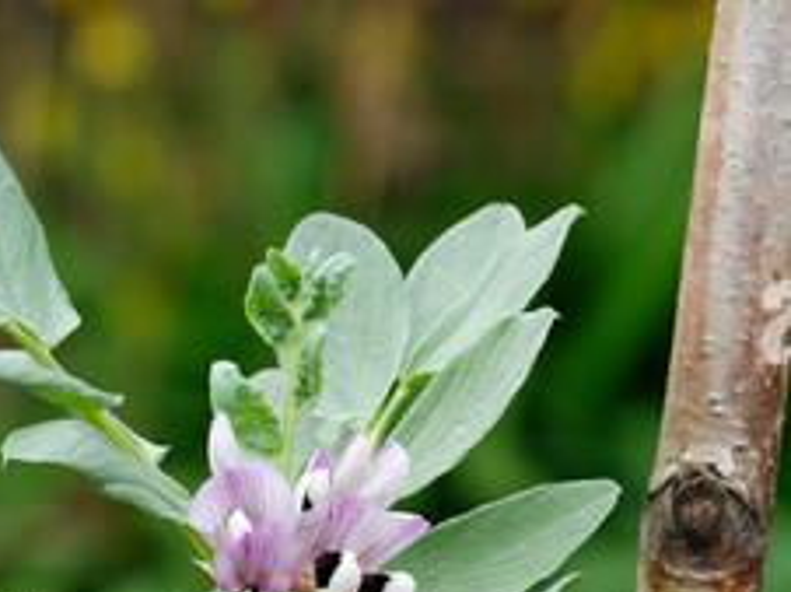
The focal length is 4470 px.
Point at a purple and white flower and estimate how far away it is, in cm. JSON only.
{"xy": [306, 527], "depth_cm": 93.6}
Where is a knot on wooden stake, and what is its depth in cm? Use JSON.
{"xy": [705, 523], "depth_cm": 101.9}
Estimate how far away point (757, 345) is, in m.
1.02
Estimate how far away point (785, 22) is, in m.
1.02
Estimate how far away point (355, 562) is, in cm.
93.4
